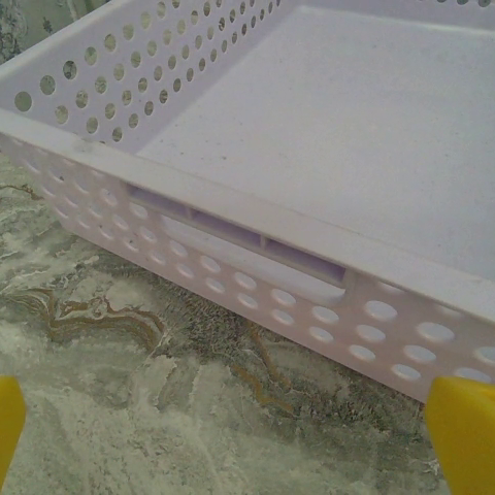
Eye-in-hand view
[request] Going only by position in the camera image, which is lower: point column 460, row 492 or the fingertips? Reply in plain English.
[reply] In the camera image, point column 460, row 492 appears lower than the fingertips.
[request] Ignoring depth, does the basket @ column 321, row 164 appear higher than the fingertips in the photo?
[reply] Yes.
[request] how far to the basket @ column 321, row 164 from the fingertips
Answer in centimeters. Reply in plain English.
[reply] Measured at the fingertips, my distance to the basket @ column 321, row 164 is 17.1 centimeters.
